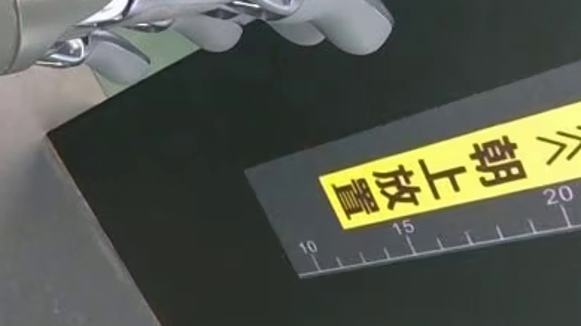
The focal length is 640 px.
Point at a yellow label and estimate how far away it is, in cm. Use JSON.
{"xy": [565, 145], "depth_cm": 15.6}
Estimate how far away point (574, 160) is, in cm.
15.7
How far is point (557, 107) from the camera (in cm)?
15.3
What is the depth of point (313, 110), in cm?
19.0
